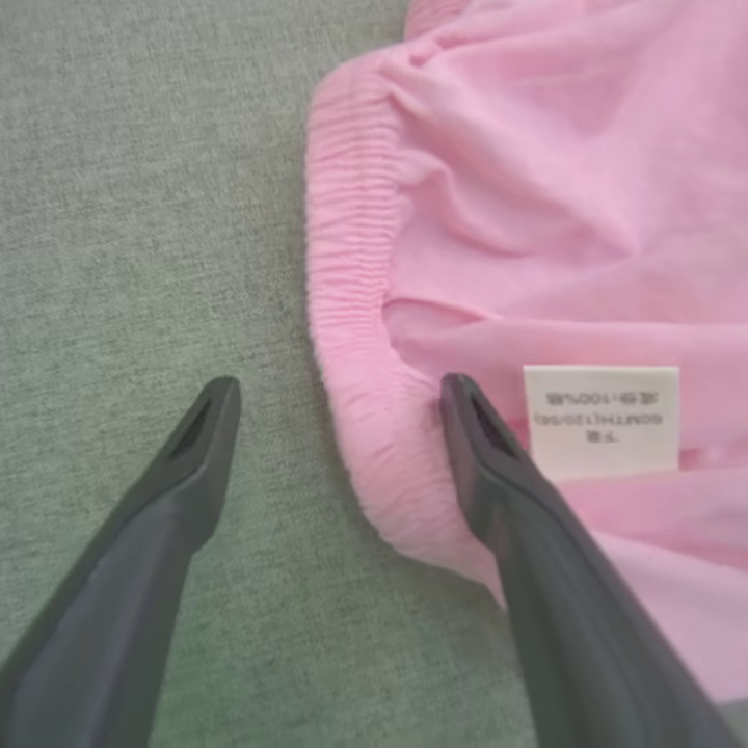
breadth of the small white tag seen at (602, 408) - 27 mm
the garment seen at (639, 183) distance from viewpoint - 123 mm
the small white tag seen at (602, 408) depth value - 95 mm
